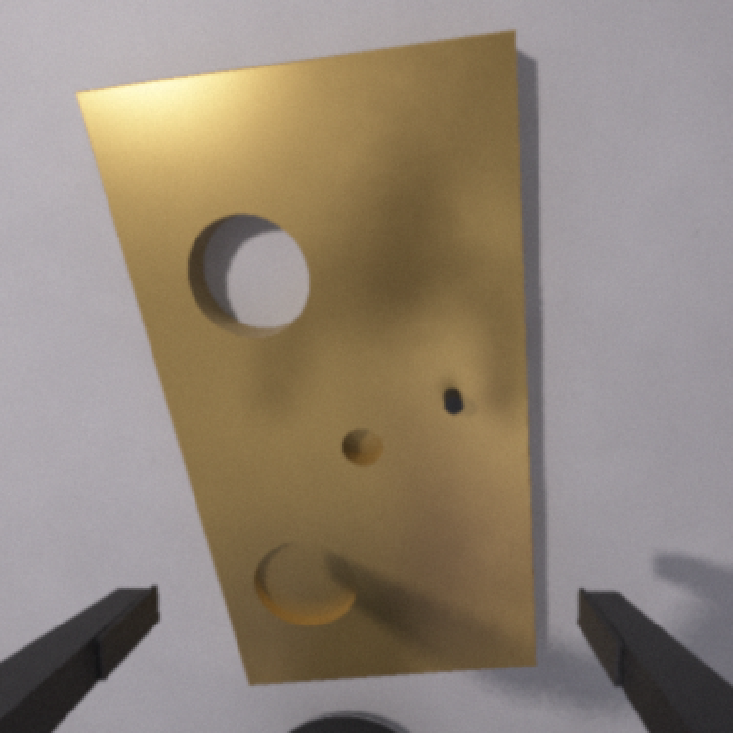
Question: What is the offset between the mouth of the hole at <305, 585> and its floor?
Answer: 5mm

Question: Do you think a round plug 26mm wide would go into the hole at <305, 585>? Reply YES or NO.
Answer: YES

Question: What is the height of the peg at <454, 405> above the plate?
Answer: 8mm

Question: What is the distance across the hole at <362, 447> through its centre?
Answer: 13mm

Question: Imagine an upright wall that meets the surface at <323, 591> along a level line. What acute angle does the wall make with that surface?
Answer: 90 degrees

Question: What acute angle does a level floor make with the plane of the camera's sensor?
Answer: 18 degrees

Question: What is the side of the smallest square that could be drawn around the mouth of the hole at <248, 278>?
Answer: 35mm

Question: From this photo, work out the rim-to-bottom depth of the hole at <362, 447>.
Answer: 9mm

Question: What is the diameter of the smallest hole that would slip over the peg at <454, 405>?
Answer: 6mm

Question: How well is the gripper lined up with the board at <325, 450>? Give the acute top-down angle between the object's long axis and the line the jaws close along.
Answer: 84 degrees

